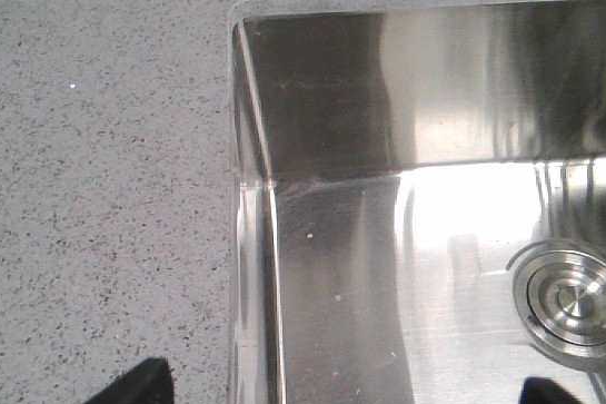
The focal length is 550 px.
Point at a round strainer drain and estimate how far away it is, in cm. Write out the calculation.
Position in the image: (577, 305)
Endpoints: (568, 241), (588, 370)
Size in pixels = sqrt((588 - 568)^2 + (370 - 241)^2) = 131 px
True size ≈ 12.8 cm
Depth = focal length * true size / size in pixels = 550 * 12.8 / 131 = 53.7 cm
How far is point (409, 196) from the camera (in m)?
0.558
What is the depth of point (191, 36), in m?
0.390
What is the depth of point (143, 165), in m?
0.327
